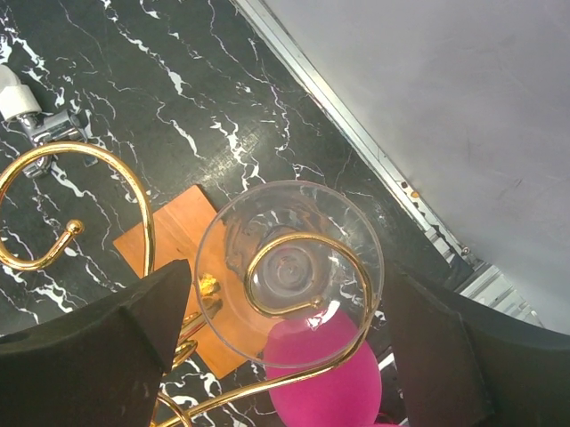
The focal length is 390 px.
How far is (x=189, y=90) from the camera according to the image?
0.464m

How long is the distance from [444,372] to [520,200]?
25.2cm

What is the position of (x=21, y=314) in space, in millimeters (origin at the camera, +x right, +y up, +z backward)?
(-322, -124, -470)

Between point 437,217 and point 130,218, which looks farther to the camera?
point 437,217

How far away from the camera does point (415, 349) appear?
107 millimetres

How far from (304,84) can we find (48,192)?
0.334 metres

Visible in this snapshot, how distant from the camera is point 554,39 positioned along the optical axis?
0.159 m

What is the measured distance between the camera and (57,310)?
0.473 meters

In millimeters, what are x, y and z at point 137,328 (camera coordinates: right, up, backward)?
(-37, -29, -98)

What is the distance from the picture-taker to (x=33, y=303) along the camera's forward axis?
18.51 inches

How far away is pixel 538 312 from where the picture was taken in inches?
19.82

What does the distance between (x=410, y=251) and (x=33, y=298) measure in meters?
0.474

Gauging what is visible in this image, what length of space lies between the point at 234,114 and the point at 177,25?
0.400 feet

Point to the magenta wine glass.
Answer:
[323,382]

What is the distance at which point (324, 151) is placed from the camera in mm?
481

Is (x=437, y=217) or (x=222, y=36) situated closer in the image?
(x=222, y=36)

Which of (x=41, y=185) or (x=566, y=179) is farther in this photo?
(x=41, y=185)

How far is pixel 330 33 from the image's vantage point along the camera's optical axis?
363 millimetres
